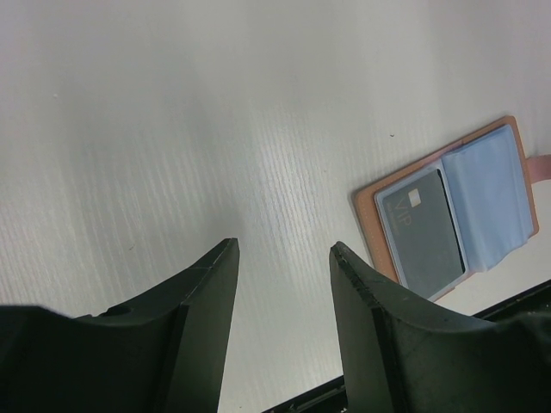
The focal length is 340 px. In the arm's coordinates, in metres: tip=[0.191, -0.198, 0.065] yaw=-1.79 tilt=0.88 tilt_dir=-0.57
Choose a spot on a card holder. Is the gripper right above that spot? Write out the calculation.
Card holder: pixel (485, 168)
Where the gripper would land: (249, 234)
Offset right in the image ≈ 0.179 m
Offset up in the image ≈ 0.041 m
Image right, in the arm's axes = (cos(yaw), sin(yaw)) = (cos(-1.79), sin(-1.79)) = (-0.217, -0.976)
Image up, in the arm's axes = (-sin(yaw), cos(yaw)) = (0.976, -0.217)
Move = offset right * image right + offset up * image up = 0.179 * (-0.217, -0.976) + 0.041 * (0.976, -0.217) = (0.001, -0.184) m
Target = tip + move = (0.191, -0.198) + (0.001, -0.184) = (0.192, -0.382) m
Distance to move = sqrt(0.001^2 + (-0.184)^2) = 0.184 m
Lined up (within 0.02 m)? 0.184 >= 0.02, so no
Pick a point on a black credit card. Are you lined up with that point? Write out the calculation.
Black credit card: pixel (424, 237)
Where the gripper would land: (249, 234)
Offset right in the image ≈ 0.124 m
Offset up in the image ≈ -0.008 m
Image right, in the arm's axes = (cos(yaw), sin(yaw)) = (cos(-1.79), sin(-1.79)) = (-0.217, -0.976)
Image up, in the arm's axes = (-sin(yaw), cos(yaw)) = (0.976, -0.217)
Move = offset right * image right + offset up * image up = 0.124 * (-0.217, -0.976) + (-0.008) * (0.976, -0.217) = (-0.035, -0.119) m
Target = tip + move = (0.191, -0.198) + (-0.035, -0.119) = (0.156, -0.317) m
Distance to move = sqrt((-0.035)^2 + (-0.119)^2) = 0.124 m
Lined up (within 0.02 m)? 0.124 >= 0.02, so no
